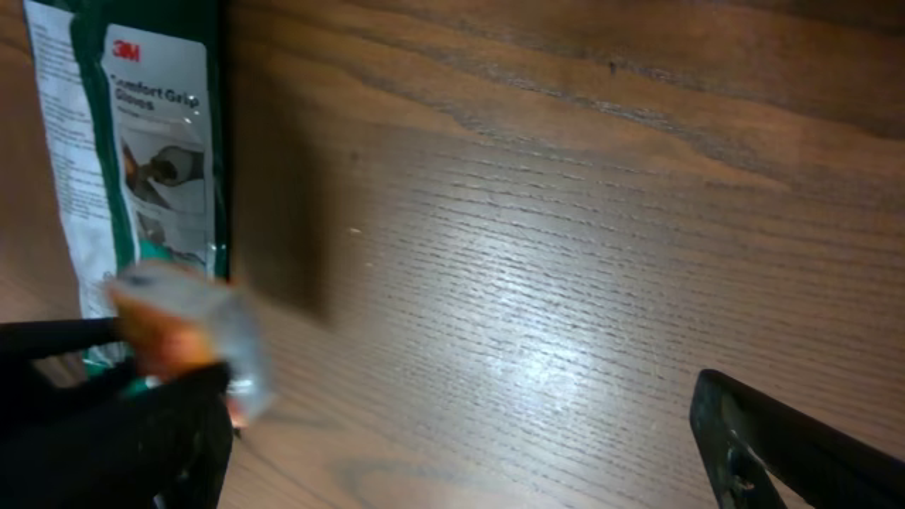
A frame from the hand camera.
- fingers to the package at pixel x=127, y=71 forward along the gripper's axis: 16.5 centimetres
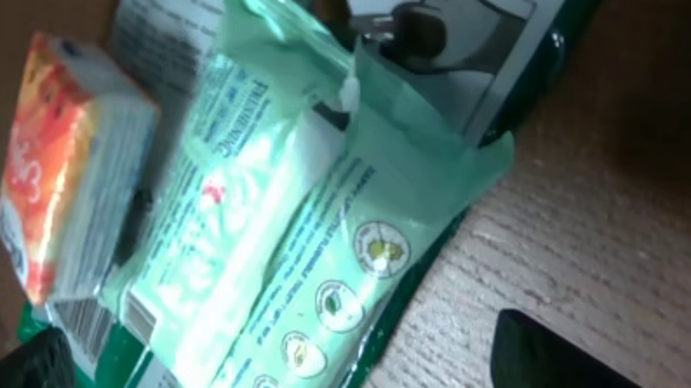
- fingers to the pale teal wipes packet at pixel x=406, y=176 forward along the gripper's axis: 3.4 centimetres
